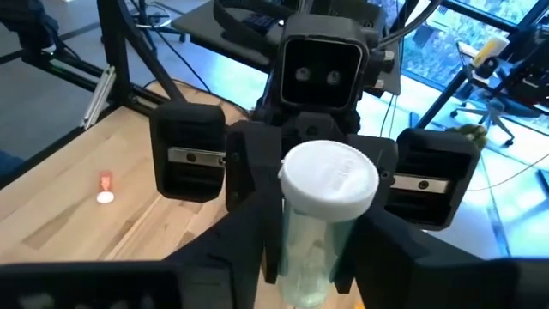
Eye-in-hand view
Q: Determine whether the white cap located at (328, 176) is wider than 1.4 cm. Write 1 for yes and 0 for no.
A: 1
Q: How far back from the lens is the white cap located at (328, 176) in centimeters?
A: About 7.4 cm.
